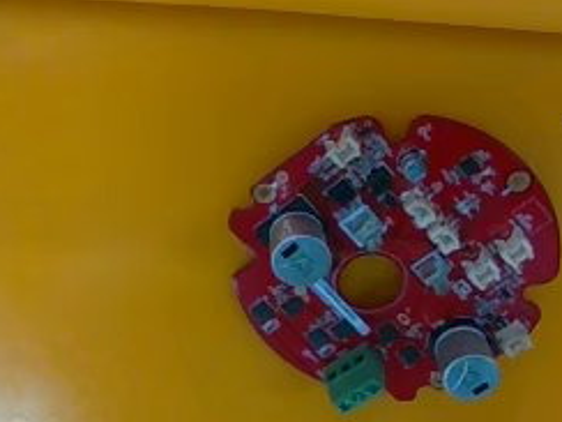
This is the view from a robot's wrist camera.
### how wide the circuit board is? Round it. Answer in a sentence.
The circuit board measures 4 inches across.

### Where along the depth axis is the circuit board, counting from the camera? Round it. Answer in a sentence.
The photo places the circuit board at a depth of 10 inches.

